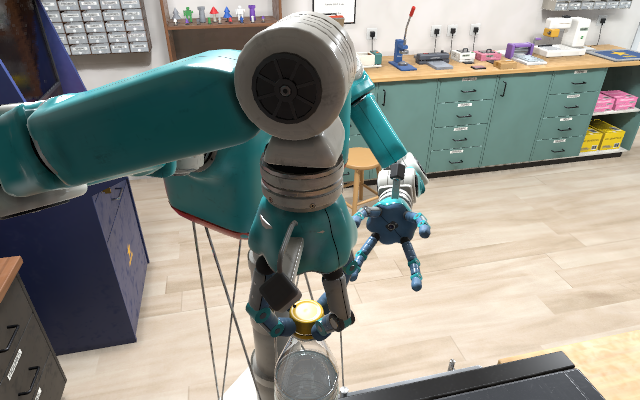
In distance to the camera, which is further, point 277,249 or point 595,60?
point 595,60

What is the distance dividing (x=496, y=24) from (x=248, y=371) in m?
3.260

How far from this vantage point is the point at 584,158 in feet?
12.326

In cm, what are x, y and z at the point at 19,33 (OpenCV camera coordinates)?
(-111.4, -61.7, 161.0)

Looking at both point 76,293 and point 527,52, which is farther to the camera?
point 527,52

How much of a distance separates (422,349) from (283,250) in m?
1.956

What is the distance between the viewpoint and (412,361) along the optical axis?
1965mm

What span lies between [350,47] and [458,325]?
211.3 cm

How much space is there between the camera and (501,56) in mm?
3413

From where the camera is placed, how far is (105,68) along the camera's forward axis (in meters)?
3.010

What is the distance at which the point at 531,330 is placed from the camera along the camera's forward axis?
212.4 cm

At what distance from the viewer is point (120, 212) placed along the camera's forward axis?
207.8 centimetres

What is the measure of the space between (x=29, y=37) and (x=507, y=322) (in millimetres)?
2461

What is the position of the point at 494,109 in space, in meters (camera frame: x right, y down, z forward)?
(1.297, -0.673, 3.227)

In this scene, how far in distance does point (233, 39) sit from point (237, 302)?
188.6 centimetres

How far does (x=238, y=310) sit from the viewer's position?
223.5 centimetres

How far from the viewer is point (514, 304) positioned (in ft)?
7.467

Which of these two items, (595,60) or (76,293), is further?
(595,60)

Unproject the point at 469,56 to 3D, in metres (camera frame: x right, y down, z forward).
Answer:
(1.110, -1.065, 3.223)

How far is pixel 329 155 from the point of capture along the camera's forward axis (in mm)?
273

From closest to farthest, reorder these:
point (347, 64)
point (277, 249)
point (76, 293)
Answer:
point (347, 64) → point (277, 249) → point (76, 293)

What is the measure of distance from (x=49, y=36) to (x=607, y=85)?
424.5 centimetres

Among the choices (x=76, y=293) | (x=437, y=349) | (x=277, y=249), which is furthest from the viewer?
(x=437, y=349)
